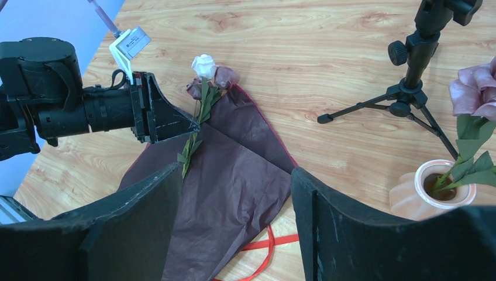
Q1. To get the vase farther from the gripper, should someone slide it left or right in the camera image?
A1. right

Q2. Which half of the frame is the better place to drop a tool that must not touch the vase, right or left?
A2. left

